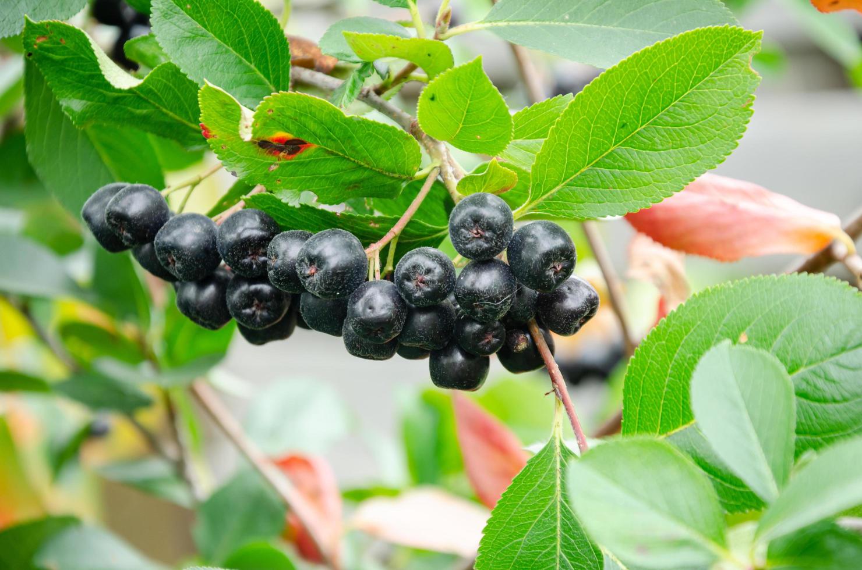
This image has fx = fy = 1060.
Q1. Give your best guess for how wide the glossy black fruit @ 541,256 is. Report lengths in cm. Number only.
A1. 1.0

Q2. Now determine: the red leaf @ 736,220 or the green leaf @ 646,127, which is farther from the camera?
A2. red leaf

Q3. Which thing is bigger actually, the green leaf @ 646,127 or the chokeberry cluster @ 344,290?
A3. chokeberry cluster

